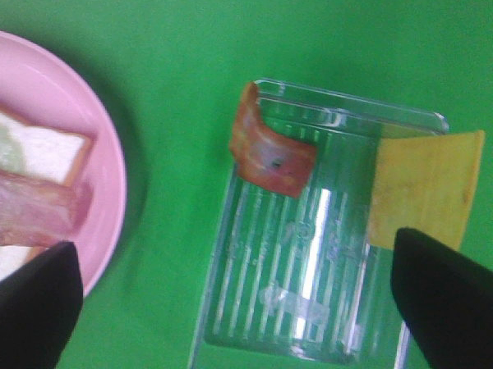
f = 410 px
Query: How far apart are the jaw tips and the bacon @ (13, 209)? Reply in plain English.
Result: 19.3cm in a straight line.
Query: Lateral offset, tool tip to the bread? Reply in plain English.
Result: About 14.1cm to the left, I think.
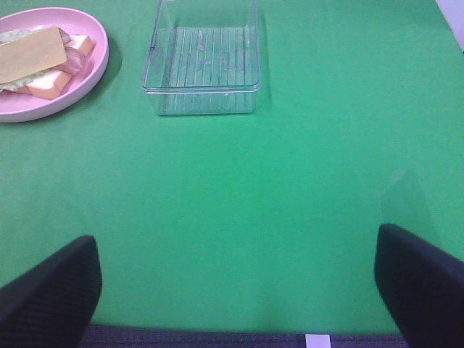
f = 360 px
Query: How far apart are the jaw tips and the plate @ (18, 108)? Reply in plain English.
Result: 42.8cm in a straight line.
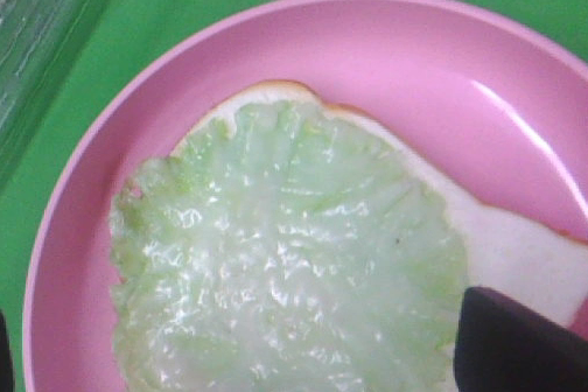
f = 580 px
Query: How far apart are the jaw tips and the plate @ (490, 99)? Reply in plain English.
Result: 13.4cm in a straight line.
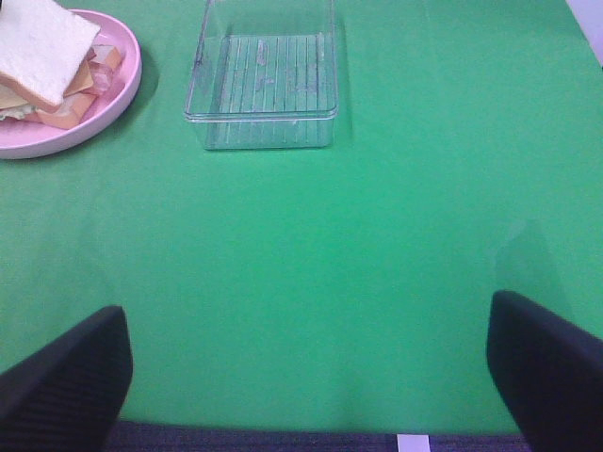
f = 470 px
Query: How far apart are the jaw tips and the bread slice @ (47, 40)? Reply in plain English.
Result: 44.2cm in a straight line.
